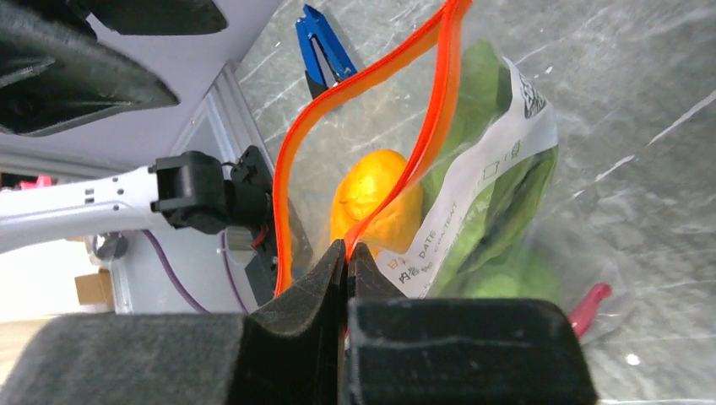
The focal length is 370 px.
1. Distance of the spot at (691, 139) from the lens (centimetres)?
26
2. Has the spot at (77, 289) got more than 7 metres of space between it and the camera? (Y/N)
N.
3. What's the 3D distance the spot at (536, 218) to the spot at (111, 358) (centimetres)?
33
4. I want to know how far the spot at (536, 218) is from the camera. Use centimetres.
31
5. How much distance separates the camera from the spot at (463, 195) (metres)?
0.17
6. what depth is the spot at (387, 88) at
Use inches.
17
